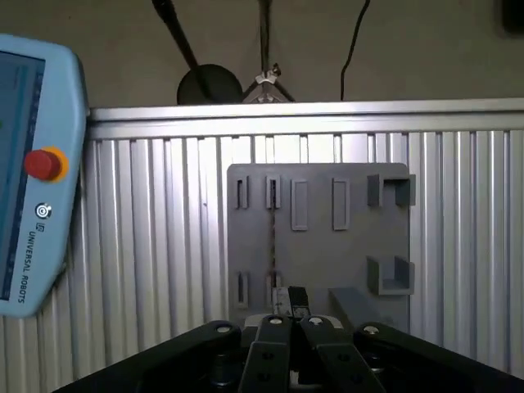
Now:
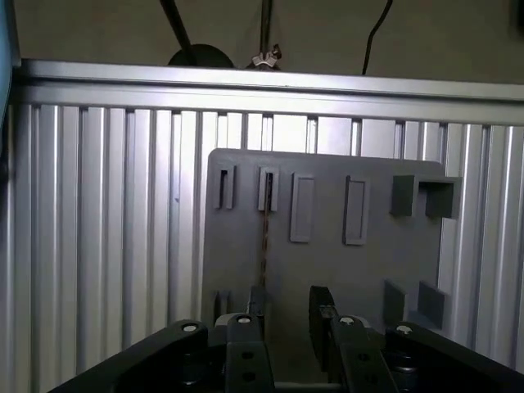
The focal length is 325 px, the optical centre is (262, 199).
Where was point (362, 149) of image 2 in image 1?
[343, 156]
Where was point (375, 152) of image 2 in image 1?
[353, 158]
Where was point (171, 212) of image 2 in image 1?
[201, 214]
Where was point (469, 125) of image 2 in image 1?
[425, 133]
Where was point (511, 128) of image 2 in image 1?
[458, 132]
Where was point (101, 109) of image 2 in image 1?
[146, 140]
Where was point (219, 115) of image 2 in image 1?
[232, 138]
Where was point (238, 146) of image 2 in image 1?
[249, 161]
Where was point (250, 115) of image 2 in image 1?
[256, 137]
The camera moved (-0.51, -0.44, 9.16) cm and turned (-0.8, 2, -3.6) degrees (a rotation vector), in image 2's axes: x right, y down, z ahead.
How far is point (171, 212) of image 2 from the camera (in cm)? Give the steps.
In image 1: (201, 214)
Lens distortion: small
Without the rotation = (201, 214) rotated by (0.8, -2, 3.6) degrees = (189, 205)
Parallax in x = 189 - 171 = 18 px
Pixels from centre = 189 - 262 = -73 px
Depth = (focal length * move right - pixels from centre * move ahead) / parallax = (325 * (-0.51) - (-73) * 9.16) / 18 = (-165.75 - (-668.68)) / 18 = 502.93 / 18 = 27.9 cm
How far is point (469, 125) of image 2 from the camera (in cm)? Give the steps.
In image 1: (425, 133)
Lens distortion: small
Without the rotation = (425, 133) rotated by (0.8, -2, 3.6) degrees = (415, 139)
Parallax in x = 415 - 469 = -54 px
Pixels from centre = 415 - 262 = 153 px
Depth = (focal length * move right - pixels from centre * move ahead) / parallax = (325 * (-0.51) - 153 * 9.16) / (-54) = (-165.75 - 1401.48) / (-54) = -1567.23 / (-54) = 29.0 cm
